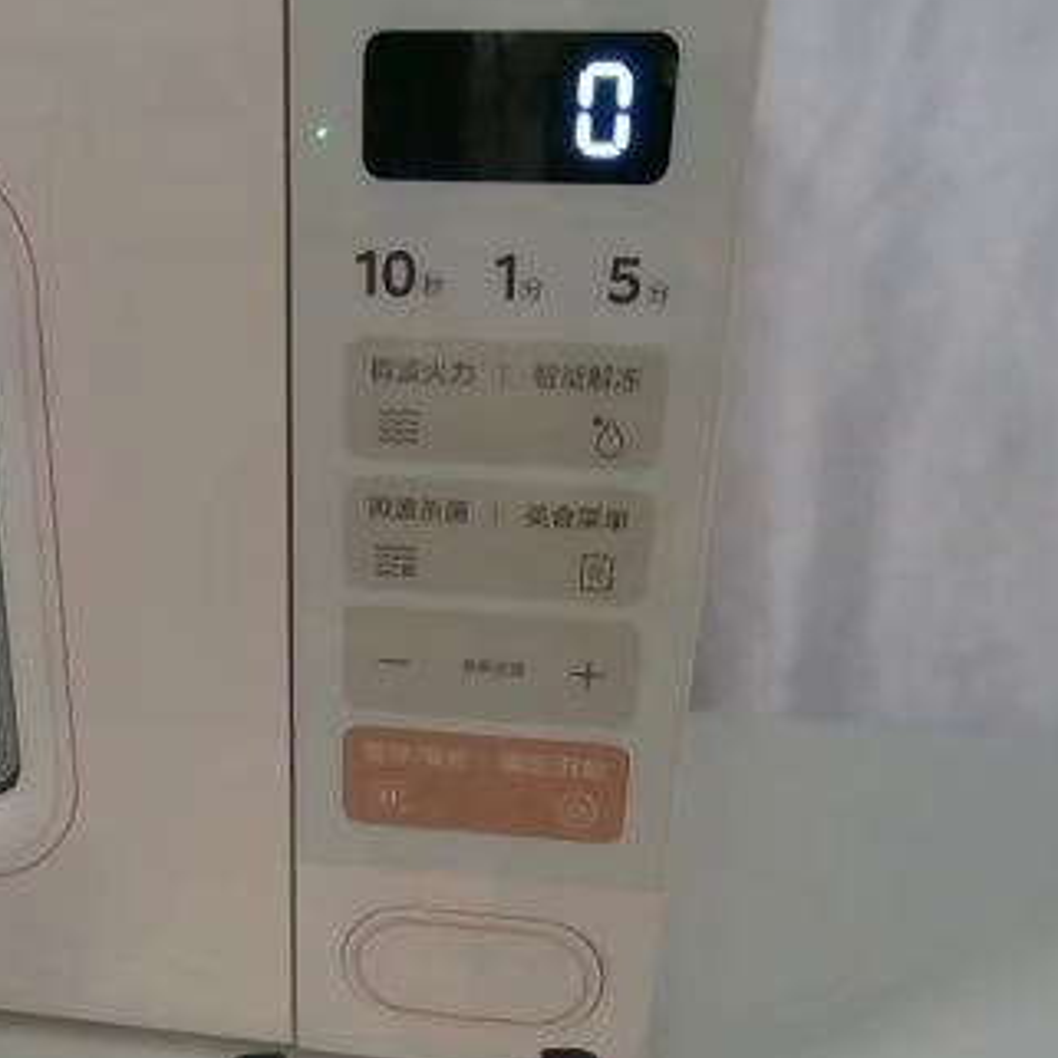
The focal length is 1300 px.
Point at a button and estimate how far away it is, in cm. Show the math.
Pixel: (472, 970)
Edge pixels: (343, 956), (603, 980)
Size in pixels = √((603 − 343)² + (980 − 956)²) = 261 px
Actual size ≈ 5.8 cm
Distance = focal length × actual size / size in pixels = 1300 × 5.8 / 261 = 28.9 cm
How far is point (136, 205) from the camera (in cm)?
23.7
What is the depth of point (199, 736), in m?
0.277
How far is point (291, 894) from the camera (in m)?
0.289
